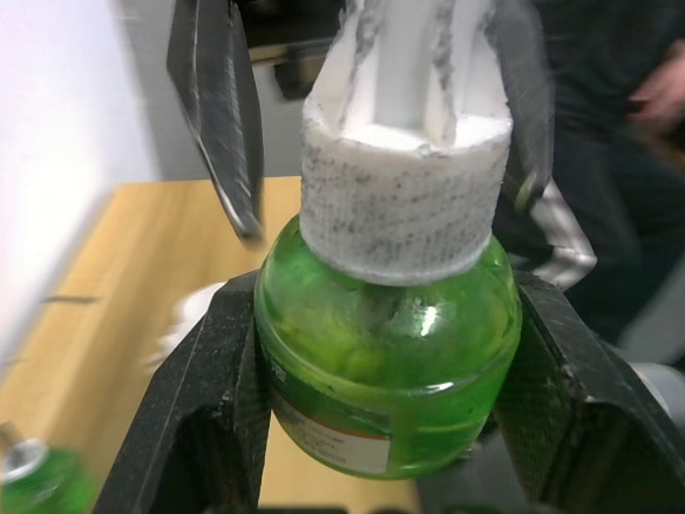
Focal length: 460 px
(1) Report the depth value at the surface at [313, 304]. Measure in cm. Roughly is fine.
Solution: 6 centimeters.
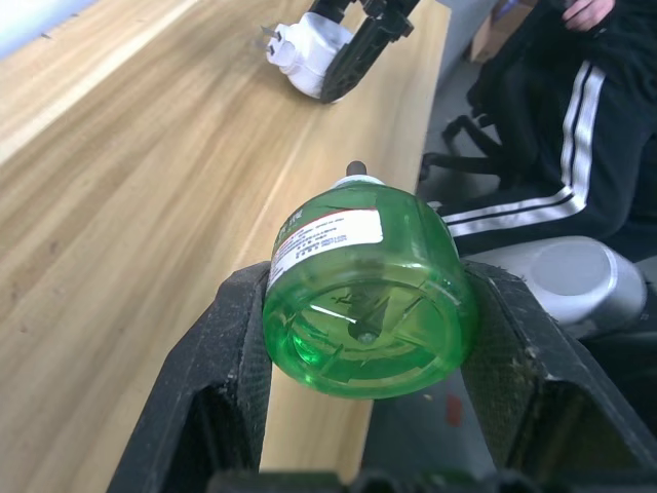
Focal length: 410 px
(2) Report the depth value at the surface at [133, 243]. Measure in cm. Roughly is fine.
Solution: 22 centimeters.
